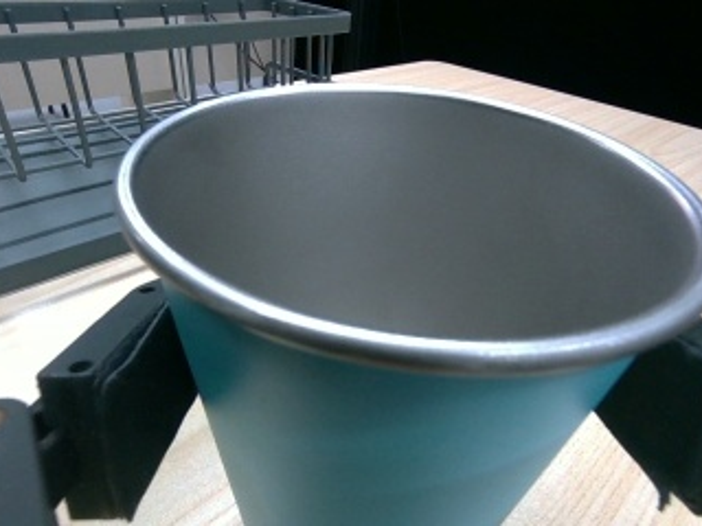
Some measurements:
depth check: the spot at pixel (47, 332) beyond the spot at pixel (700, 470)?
yes
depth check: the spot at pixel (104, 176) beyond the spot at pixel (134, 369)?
yes
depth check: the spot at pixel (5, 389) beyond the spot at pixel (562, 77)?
no
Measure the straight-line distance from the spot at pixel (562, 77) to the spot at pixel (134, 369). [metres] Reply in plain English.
Measured point to point, the spot at pixel (562, 77) and the spot at pixel (134, 369) are 1.173m apart.
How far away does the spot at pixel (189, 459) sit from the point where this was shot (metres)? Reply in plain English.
Relative to the camera, the spot at pixel (189, 459) sits at a depth of 0.154m.
